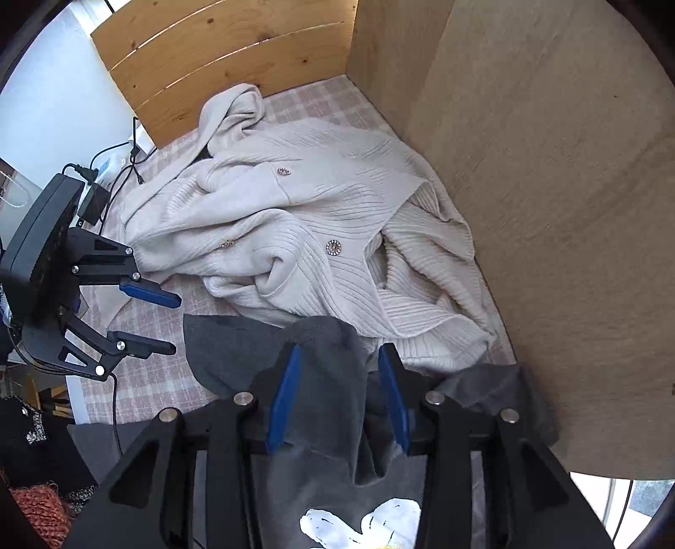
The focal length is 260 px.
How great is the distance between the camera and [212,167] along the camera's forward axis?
0.616 feet

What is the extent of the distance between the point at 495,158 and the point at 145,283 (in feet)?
0.87

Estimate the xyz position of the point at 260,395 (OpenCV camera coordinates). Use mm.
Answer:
(-26, 38, 78)

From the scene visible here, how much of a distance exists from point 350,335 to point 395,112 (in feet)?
0.66

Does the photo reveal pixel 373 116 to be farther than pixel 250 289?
Yes

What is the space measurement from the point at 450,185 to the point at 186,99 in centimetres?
35.4

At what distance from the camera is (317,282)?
0.15m

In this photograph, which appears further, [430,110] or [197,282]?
[197,282]

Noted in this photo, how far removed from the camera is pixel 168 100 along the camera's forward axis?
0.23 meters

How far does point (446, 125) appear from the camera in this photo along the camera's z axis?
0.15 m

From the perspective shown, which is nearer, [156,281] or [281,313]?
[281,313]

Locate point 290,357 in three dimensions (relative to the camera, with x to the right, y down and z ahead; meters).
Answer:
(-0.019, 0.030, 0.100)

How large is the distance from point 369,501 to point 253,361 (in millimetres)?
139

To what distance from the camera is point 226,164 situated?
19.2 centimetres

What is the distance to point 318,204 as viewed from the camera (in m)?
0.16

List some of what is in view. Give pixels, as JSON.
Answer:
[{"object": "power strip", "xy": [105, 173]}]

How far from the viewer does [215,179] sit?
0.605 feet

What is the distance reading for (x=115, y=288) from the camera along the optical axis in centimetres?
20.0
